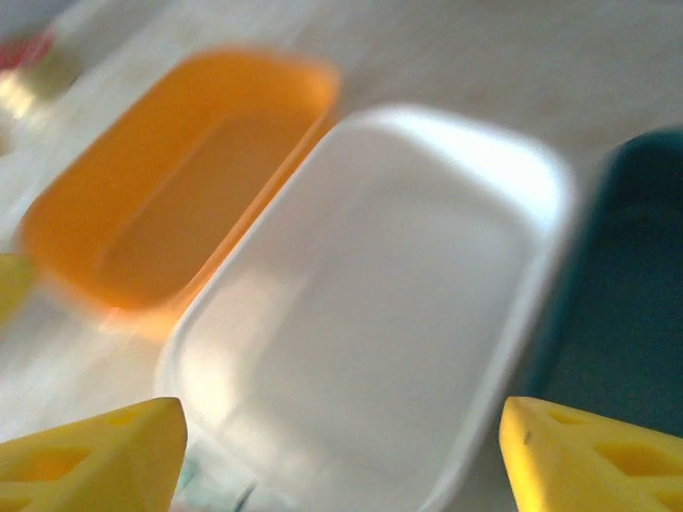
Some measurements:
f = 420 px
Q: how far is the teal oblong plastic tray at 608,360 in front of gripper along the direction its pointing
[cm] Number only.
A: 12.6
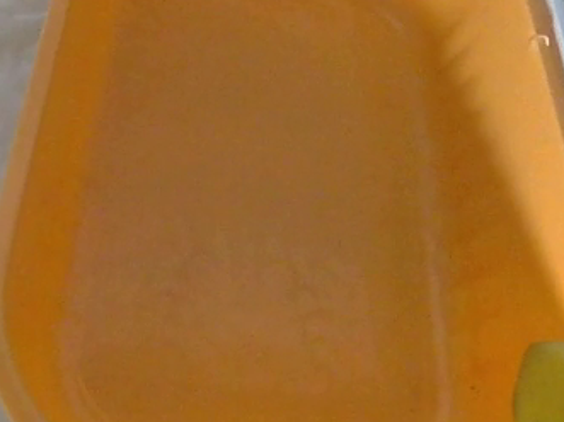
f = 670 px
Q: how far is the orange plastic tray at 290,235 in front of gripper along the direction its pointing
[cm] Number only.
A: 13.0
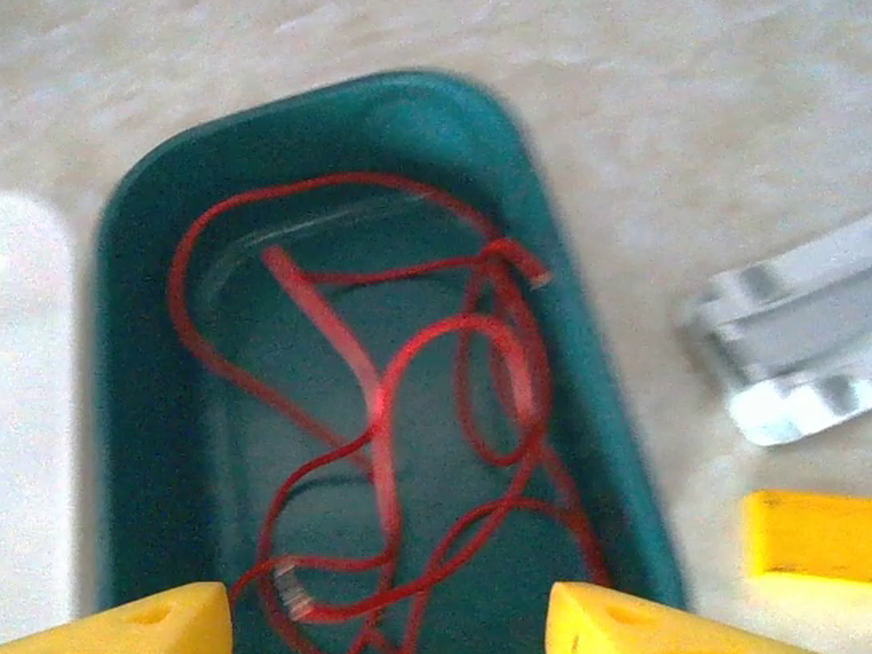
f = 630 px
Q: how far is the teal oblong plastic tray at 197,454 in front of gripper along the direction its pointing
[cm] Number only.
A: 14.8
